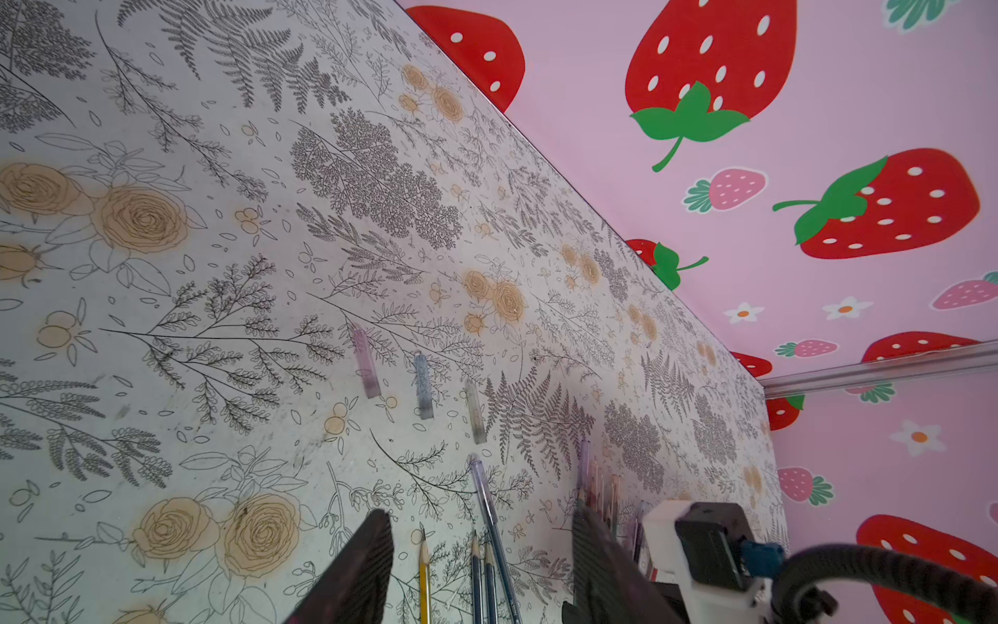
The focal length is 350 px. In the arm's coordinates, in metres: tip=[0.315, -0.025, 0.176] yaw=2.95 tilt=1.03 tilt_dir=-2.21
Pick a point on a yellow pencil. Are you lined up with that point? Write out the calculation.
Yellow pencil: pixel (424, 551)
Going straight down, the gripper lands at: (330, 503)
Error right in the picture ≈ 0.066 m
Error up in the picture ≈ -0.029 m
Picture right, in the arm's axes = (cos(yaw), sin(yaw)) = (cos(2.95), sin(2.95)) = (-0.982, 0.190)
Picture up, in the arm's axes = (-sin(yaw), cos(yaw)) = (-0.190, -0.982)
Move = error right * picture right + error up * picture up = 0.066 * (-0.982, 0.190) + (-0.029) * (-0.190, -0.982) = (-0.059, 0.041) m
Goal = tip + move = (0.315, -0.025) + (-0.059, 0.041) = (0.256, 0.016) m
Distance to move = sqrt((-0.059)^2 + 0.041^2) = 0.072 m
Lined up (within 0.02 m)? 0.072 >= 0.02, so no
